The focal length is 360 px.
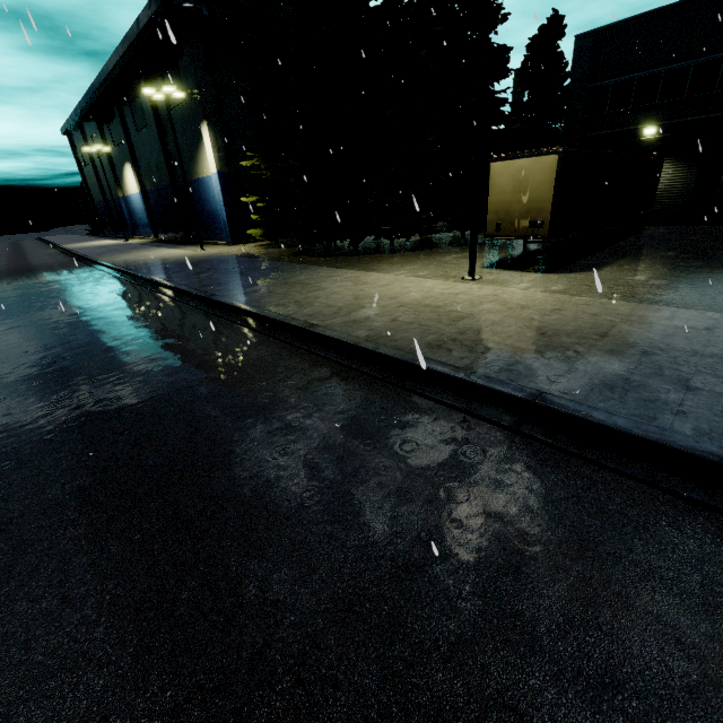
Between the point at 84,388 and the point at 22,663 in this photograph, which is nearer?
the point at 22,663

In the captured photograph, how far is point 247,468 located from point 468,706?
9.78ft

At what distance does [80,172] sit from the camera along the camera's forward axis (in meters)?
58.8

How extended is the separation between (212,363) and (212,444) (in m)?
2.92

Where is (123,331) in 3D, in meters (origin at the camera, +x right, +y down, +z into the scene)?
(-6.39, -0.80, 9.71)

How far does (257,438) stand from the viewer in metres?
4.77

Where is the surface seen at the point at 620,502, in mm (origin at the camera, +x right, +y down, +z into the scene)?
(2442, 1324, 3404)

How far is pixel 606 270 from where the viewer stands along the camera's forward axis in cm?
1161

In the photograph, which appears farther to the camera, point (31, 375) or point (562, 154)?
point (562, 154)

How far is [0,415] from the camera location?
5.89 meters

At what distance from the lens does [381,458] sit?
423 cm

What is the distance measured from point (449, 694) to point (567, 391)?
12.3ft

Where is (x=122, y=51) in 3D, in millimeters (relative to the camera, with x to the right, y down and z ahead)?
(-20024, -25989, 30297)

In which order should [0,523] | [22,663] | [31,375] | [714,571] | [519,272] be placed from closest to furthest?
[22,663] → [714,571] → [0,523] → [31,375] → [519,272]

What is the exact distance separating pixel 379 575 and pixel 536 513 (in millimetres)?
1575

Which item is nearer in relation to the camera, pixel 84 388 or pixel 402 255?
pixel 84 388

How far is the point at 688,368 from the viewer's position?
5.08 metres

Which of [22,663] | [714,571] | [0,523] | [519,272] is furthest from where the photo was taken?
[519,272]

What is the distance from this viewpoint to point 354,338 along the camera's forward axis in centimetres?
711

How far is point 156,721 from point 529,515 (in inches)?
122

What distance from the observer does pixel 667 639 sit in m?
2.37

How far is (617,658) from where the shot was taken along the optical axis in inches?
90.6

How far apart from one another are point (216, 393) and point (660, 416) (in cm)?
613
